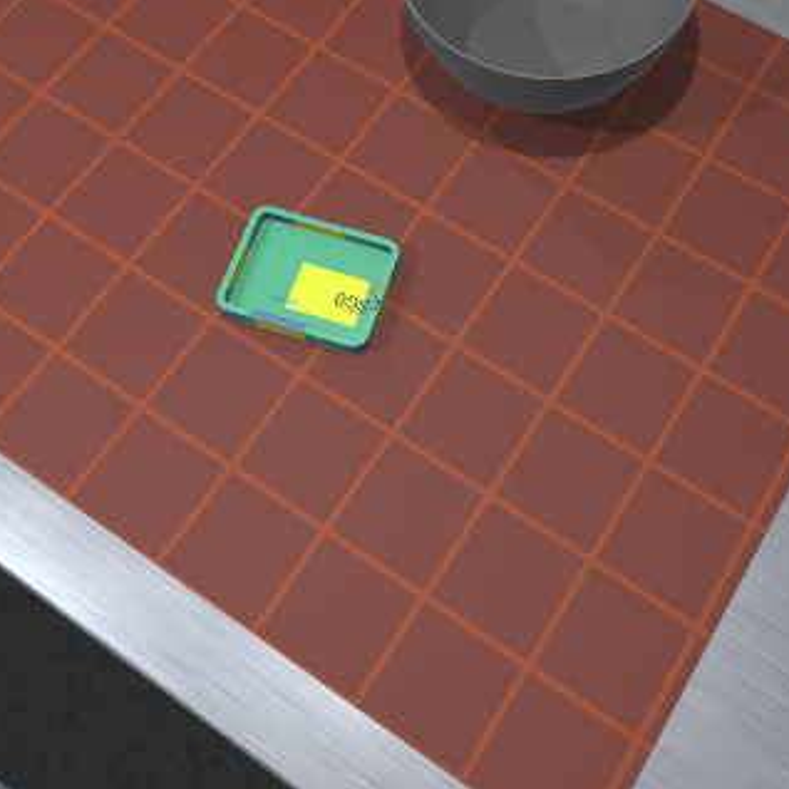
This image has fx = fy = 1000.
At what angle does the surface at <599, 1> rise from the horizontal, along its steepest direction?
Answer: 52 deg
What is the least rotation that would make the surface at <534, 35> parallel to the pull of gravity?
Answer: 90 deg
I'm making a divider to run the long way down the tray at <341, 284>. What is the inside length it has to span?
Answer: 7 cm
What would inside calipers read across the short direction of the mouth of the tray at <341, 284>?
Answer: 6 cm
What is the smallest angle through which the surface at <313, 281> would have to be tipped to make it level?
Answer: 0 deg
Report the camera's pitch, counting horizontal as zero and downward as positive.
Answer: 71 deg
